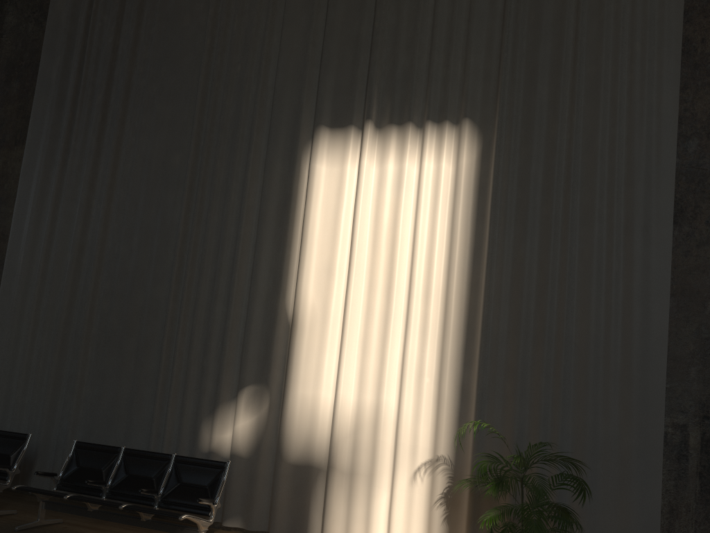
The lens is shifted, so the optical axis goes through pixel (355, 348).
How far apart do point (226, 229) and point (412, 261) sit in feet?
7.22

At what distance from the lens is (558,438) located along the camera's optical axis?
5482mm

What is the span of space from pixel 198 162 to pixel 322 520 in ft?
14.2

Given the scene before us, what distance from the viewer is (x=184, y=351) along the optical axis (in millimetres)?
6864

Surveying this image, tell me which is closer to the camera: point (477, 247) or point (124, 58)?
point (477, 247)

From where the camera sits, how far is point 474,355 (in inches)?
230

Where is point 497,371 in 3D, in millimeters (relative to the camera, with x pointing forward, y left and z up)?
(5747, -1344, -214)

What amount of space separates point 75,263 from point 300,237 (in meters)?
2.94

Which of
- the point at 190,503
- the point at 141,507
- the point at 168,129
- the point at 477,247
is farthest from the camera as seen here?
the point at 168,129

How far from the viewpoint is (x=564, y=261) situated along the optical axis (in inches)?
222

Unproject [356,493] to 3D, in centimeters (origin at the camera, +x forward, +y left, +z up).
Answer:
(601, -1, -143)

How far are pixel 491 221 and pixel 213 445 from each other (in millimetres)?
3687

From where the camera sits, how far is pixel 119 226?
7.37 meters

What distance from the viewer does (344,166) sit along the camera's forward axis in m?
6.50

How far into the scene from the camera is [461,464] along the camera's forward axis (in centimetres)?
578

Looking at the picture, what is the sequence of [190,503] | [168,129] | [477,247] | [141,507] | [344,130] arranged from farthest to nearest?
[168,129]
[344,130]
[477,247]
[190,503]
[141,507]

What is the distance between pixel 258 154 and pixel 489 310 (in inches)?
126

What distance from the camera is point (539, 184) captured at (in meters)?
5.86

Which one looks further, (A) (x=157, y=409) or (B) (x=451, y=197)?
(A) (x=157, y=409)

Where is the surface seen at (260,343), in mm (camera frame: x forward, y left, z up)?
(6566, 1020, 55)

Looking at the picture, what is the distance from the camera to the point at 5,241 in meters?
8.12

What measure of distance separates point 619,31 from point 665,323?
2820 millimetres

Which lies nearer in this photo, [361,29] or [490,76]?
[490,76]
